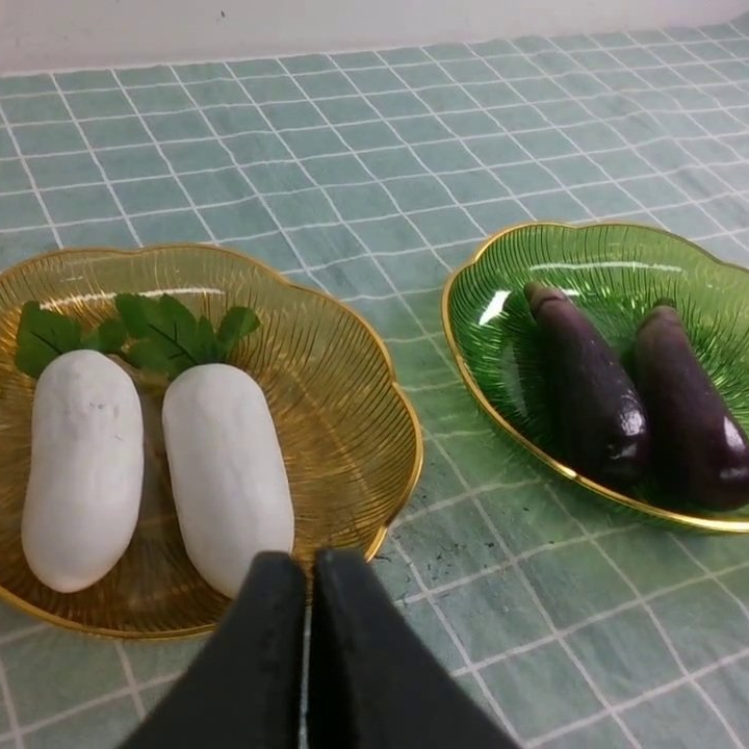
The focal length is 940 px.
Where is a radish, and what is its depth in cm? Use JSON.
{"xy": [86, 433], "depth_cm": 40.4}
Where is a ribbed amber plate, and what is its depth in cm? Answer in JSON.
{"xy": [313, 355], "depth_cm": 51.8}
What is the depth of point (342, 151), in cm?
70.1
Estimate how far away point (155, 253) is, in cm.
51.9
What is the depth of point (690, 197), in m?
0.735
